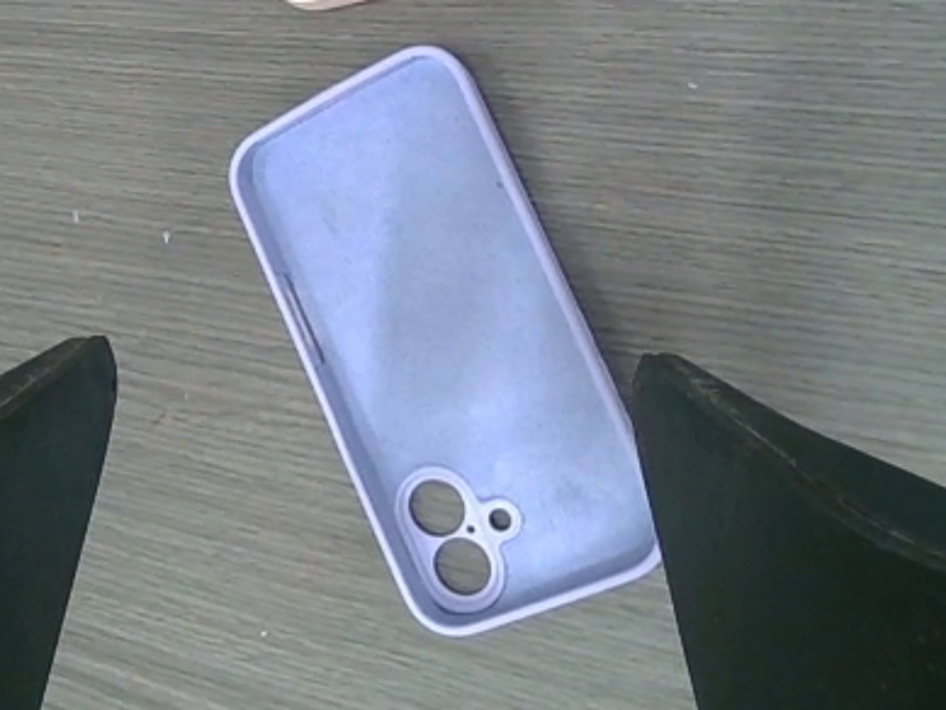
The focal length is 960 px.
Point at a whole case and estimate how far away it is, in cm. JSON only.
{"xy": [443, 336], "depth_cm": 26.3}
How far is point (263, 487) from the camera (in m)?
0.288
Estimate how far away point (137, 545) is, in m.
0.303
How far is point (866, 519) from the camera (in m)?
0.083
